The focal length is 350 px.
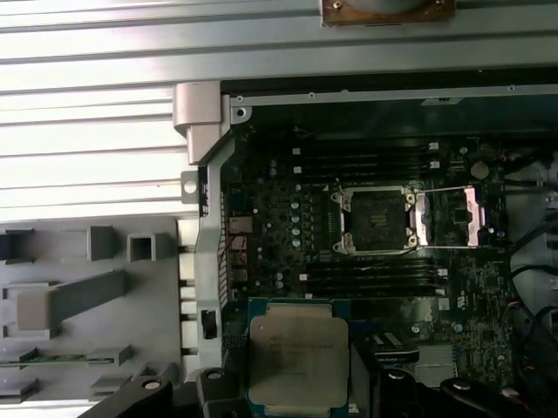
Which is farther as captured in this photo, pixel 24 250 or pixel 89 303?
pixel 24 250

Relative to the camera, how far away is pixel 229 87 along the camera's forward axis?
0.787 feet

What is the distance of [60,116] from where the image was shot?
41.8 centimetres

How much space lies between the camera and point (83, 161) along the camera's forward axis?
0.415 m

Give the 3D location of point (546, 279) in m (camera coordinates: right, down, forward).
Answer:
(0.305, 0.076, 0.388)

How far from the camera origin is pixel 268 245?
383 millimetres

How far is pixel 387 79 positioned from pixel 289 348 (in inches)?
7.42

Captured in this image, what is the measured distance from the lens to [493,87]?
0.773 ft

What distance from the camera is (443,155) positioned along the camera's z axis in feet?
1.259

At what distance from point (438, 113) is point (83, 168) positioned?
1.283ft

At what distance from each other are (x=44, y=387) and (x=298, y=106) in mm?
427

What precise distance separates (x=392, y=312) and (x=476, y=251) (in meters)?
0.115

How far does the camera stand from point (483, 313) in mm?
377

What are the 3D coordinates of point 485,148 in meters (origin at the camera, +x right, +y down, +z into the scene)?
(0.232, -0.072, 0.383)

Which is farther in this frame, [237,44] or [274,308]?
[237,44]

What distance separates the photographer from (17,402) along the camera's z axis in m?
0.375

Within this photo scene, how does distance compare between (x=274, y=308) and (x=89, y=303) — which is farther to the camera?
(x=89, y=303)
